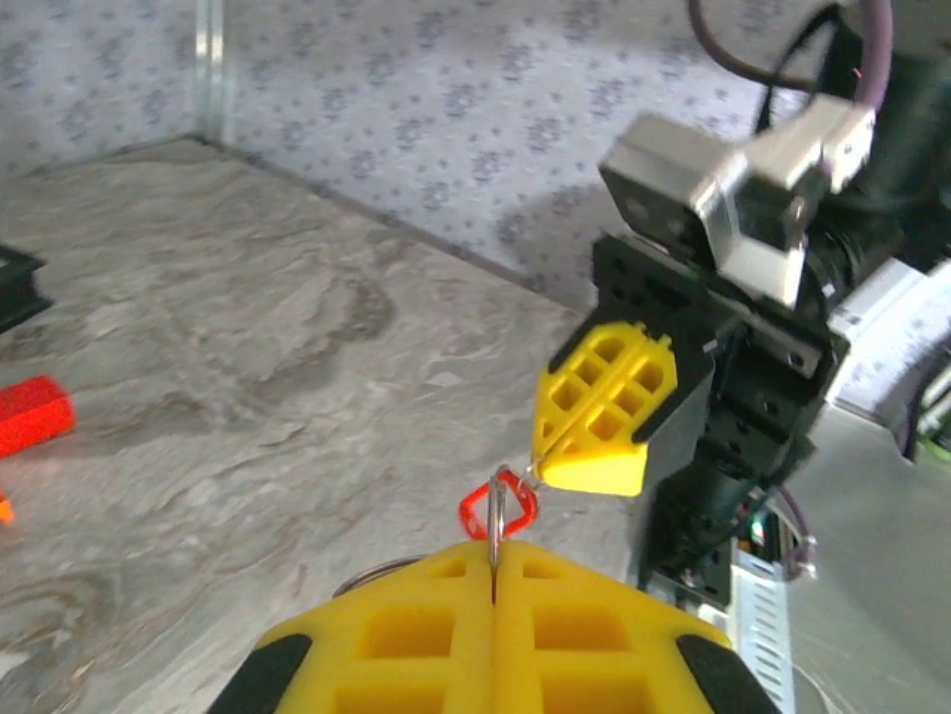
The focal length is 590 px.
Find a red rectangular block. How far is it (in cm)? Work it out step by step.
Pixel: (37, 412)
Edges: (20, 382), (40, 442)
Size in the image = sqrt((40 - 20)**2 + (442 - 382)**2) = 63 px
Actual size ~ 4.0 cm
Depth = focal length * actual size / size in the image = 590 * 4.0 / 63 = 37.5 cm
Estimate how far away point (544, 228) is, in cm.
77.6
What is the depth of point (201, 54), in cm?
79.7
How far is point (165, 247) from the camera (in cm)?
59.1
